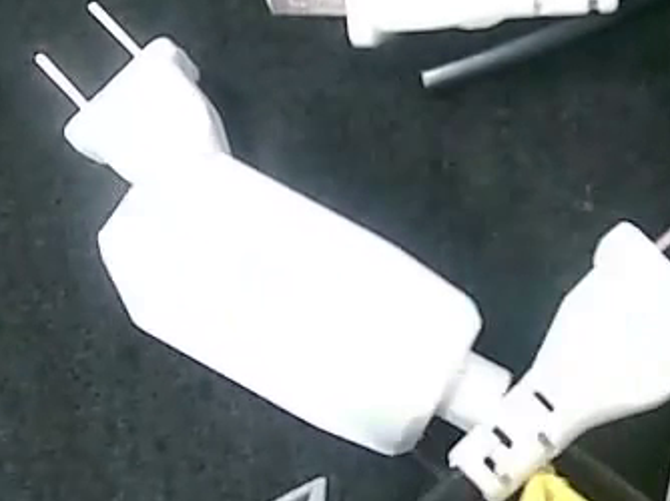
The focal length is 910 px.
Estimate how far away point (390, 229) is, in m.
0.151
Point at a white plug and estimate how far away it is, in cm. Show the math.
Pixel: (237, 271)
Endpoints: (168, 343), (298, 192)
Apparent size = √((298 - 168)² + (343 - 192)²) = 199 px
Real size ≈ 3.0 cm
Distance from the camera = focal length · real size / apparent size = 910 · 3.0 / 199 = 13.7 cm
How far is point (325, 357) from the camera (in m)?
0.127
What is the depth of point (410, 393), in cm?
12.6
